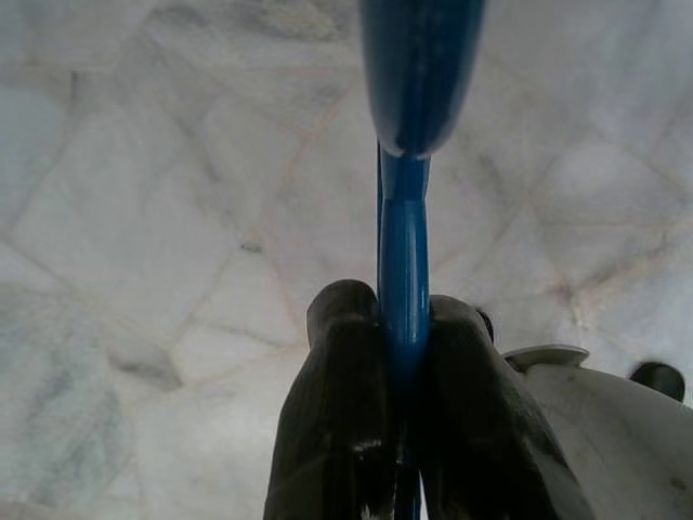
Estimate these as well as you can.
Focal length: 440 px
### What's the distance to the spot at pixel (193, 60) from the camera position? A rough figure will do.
roughly 27 inches

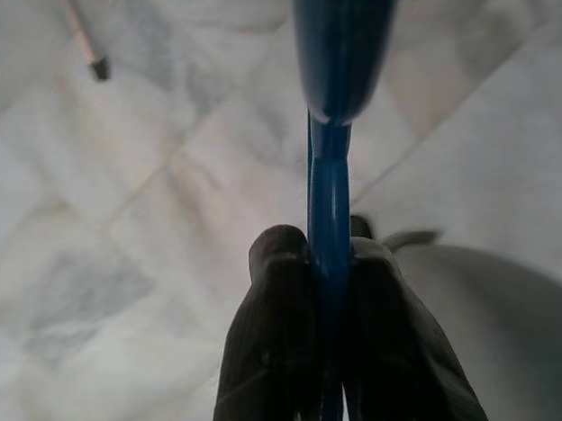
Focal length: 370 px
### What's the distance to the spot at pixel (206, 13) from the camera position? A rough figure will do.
roughly 25 inches

